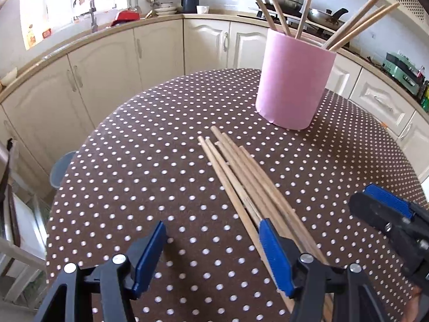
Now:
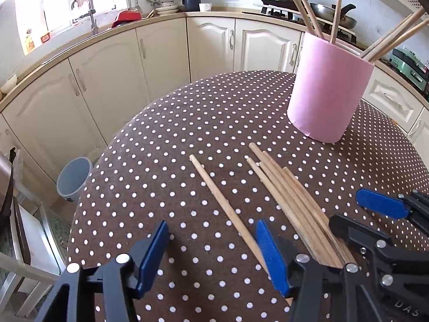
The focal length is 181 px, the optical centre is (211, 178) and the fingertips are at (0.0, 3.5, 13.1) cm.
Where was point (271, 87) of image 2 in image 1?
[251, 85]
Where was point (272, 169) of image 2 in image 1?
[228, 147]
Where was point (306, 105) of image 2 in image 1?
[269, 94]
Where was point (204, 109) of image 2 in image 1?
[184, 103]
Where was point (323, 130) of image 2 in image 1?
[287, 118]
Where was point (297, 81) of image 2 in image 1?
[262, 73]
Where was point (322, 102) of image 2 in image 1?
[284, 91]
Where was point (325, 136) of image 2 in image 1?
[290, 123]
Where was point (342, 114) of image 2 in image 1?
[305, 103]
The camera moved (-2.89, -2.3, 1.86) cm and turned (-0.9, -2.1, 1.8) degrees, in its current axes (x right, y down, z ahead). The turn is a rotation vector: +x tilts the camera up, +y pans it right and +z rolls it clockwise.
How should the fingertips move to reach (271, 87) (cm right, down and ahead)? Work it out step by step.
Same point in image 1: (251, 85)
Lens distortion: too large to triangulate
Depth ≈ 24.1 cm
Right of the camera ≈ 9.1 cm
Down from the camera ≈ -13.8 cm
From the fingertips = (right, down, depth) − fingertips = (9.1, -13.8, 24.1) − (0.0, 3.5, 13.1) = (9.1, -17.3, 11.0) cm
Is that point where the fingertips would close? no
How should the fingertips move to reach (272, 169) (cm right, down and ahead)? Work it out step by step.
Same point in image 1: (228, 147)
Lens distortion: small
Corrected for the turn = (228, 147) rotated by (0.9, 2.1, -1.8) degrees = (234, 143)
Disparity in x = 234 − 272 = -38 px
Pixels from centre = 234 − 211 = 23 px
Depth = (focal length × move right − pixels from centre × move ahead) ÷ disparity = (181 × (-2.89) − 23 × 1.86) ÷ (-38) = (-523.09 − 42.78) ÷ (-38) = -565.87 ÷ (-38) = 14.9 cm
Right of the camera ≈ 5.2 cm
Down from the camera ≈ -0.8 cm
From the fingertips = (right, down, depth) − fingertips = (5.2, -0.8, 14.9) − (0.0, 3.5, 13.1) = (5.2, -4.3, 1.8) cm
Is that point where the fingertips would close? no
